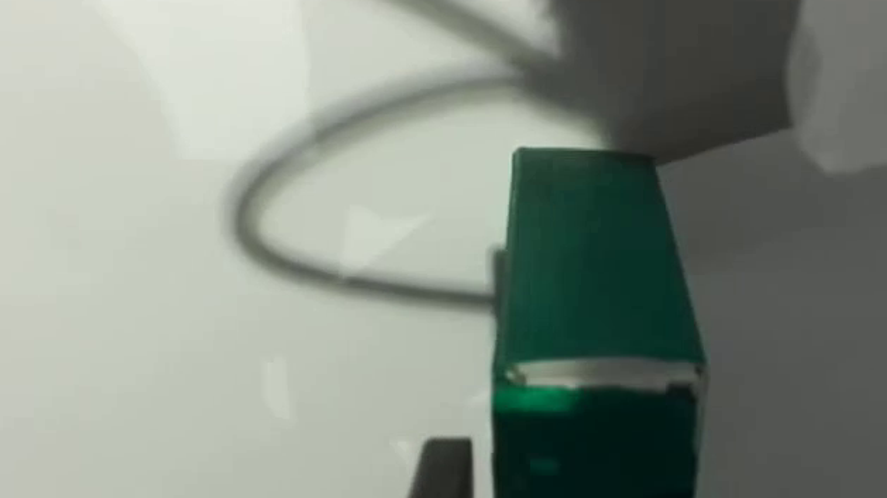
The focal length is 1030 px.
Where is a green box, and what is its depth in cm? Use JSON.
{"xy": [597, 274], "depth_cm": 18.9}
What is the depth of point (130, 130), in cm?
25.7
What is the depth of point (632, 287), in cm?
18.4
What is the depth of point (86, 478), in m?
0.310
